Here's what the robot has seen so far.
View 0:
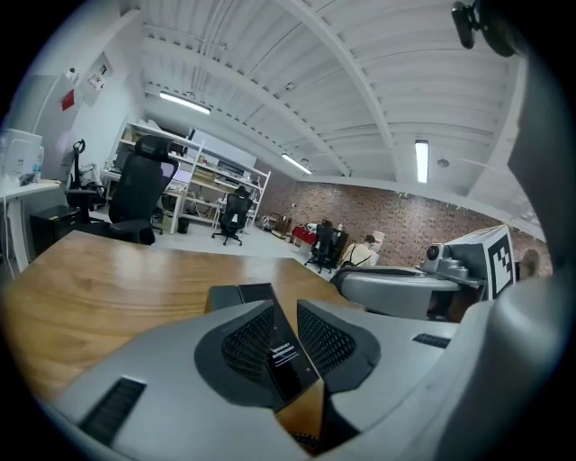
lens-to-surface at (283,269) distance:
60 cm
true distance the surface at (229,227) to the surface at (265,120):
262 cm
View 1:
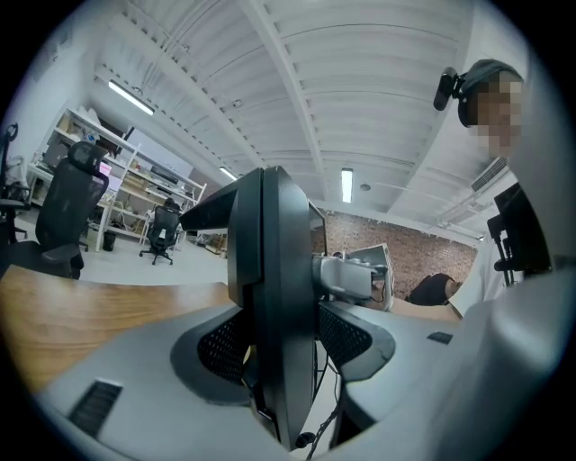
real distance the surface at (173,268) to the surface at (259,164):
296 cm
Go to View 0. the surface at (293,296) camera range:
42 cm
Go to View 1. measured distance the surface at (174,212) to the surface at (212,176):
254 cm
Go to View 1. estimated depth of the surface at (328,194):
371 cm
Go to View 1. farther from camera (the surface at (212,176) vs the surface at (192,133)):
the surface at (212,176)
